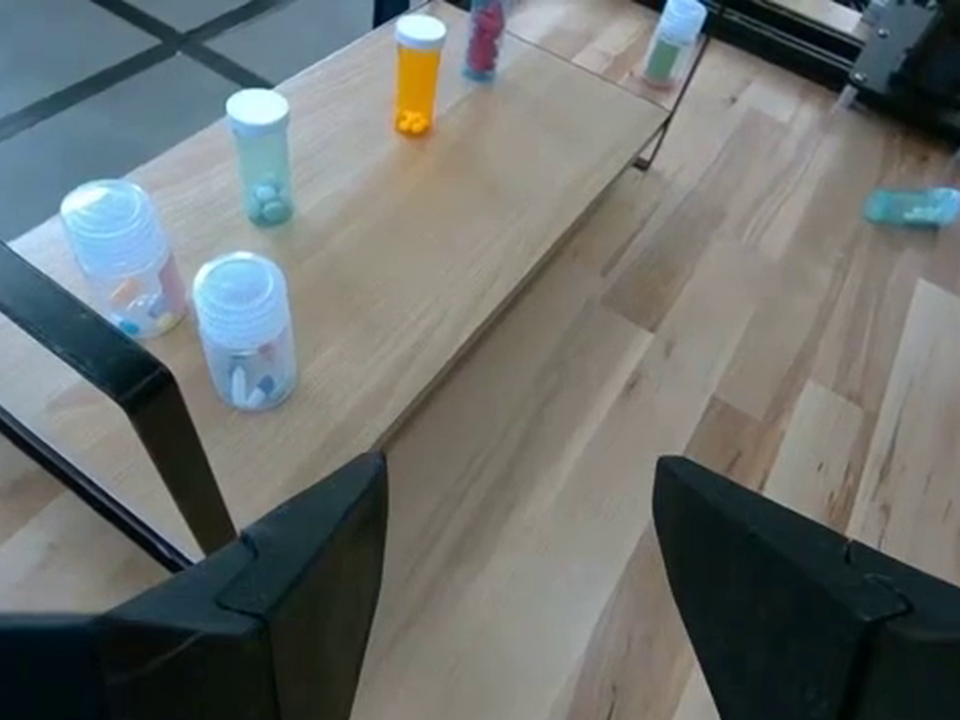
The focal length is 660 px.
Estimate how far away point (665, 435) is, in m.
0.345
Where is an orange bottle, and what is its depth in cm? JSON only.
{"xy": [420, 31], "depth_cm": 34.5}
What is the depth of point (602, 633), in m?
0.279
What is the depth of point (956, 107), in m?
0.553
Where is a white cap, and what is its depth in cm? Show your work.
Position in the image: (257, 105)
Edges: (227, 112), (288, 112)
Apparent span = 288 - 227 = 61 px
Real span: about 2.6 cm
Distance from the camera = focal length * real span / apparent span = 660 * 2.6 / 61 = 28.1 cm
